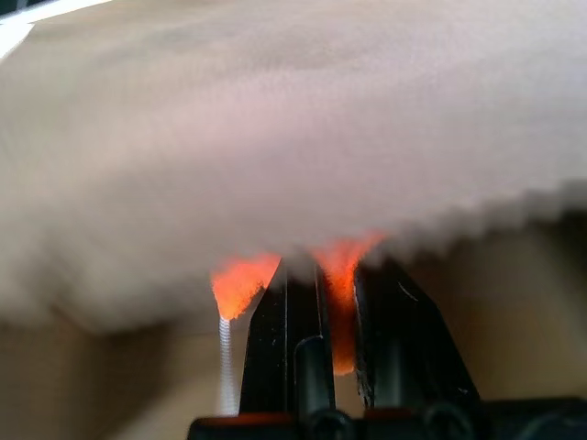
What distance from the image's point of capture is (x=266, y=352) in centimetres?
6.2

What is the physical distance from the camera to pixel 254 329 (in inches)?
2.63

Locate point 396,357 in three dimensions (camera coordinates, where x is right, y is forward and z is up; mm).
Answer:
(19, 64, -24)

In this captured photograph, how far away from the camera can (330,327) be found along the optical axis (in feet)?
0.247

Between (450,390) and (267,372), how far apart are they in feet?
0.096

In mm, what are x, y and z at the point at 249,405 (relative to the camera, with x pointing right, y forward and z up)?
(-6, 56, -29)

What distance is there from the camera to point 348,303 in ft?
0.251

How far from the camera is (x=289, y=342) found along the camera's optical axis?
6.3 centimetres

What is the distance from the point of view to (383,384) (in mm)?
63

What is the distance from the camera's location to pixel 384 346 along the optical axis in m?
0.065

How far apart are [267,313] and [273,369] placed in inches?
0.46

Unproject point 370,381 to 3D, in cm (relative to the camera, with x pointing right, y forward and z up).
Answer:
(1.4, 6.4, -2.8)

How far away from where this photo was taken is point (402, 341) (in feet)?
0.211

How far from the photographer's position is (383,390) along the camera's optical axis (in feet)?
0.205

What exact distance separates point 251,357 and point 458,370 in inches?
1.35
